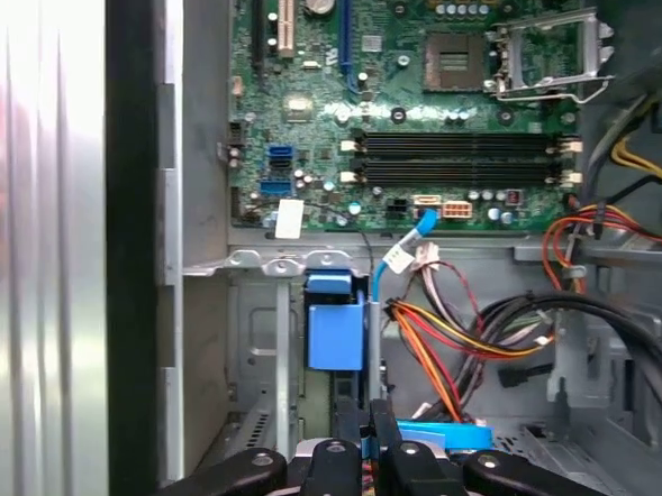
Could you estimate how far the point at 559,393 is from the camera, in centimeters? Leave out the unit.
27.6
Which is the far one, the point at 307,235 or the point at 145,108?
point at 307,235
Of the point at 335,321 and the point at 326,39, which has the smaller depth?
point at 335,321
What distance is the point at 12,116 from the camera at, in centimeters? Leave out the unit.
34.4
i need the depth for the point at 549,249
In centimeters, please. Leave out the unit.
31.0
